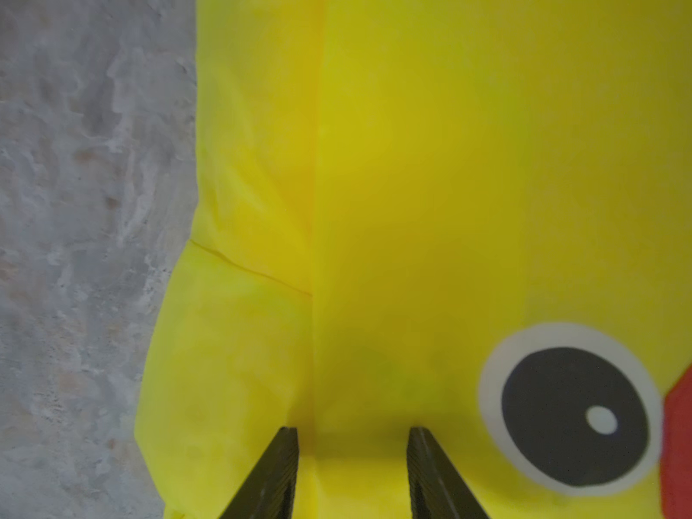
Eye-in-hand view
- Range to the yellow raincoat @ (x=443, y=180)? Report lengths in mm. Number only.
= 90
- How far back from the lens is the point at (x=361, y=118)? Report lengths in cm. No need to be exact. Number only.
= 9
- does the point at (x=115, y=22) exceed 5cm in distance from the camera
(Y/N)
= Y
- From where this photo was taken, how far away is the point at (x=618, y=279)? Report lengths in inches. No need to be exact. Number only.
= 3
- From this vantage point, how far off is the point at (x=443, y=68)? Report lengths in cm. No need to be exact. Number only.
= 9
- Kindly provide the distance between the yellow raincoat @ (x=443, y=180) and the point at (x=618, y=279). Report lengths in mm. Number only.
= 58
